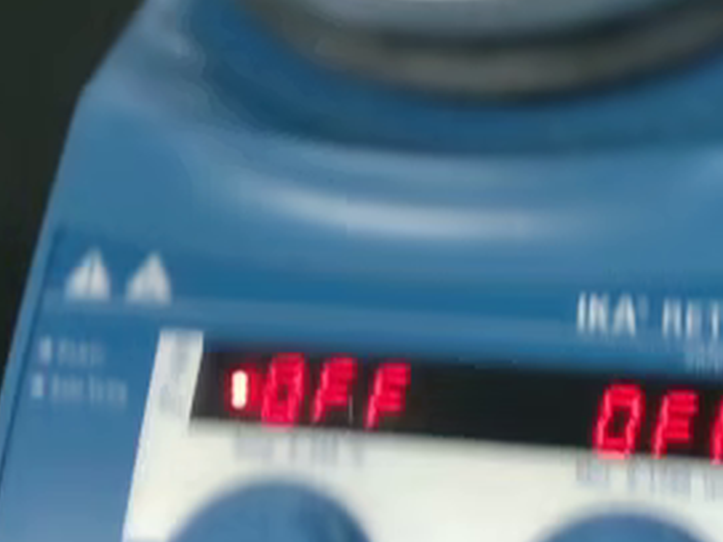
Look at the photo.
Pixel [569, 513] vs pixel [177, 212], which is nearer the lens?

pixel [569, 513]

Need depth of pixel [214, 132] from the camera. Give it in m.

~0.323 m

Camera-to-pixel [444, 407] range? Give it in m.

~0.279 m

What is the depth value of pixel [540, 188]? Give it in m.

~0.297 m

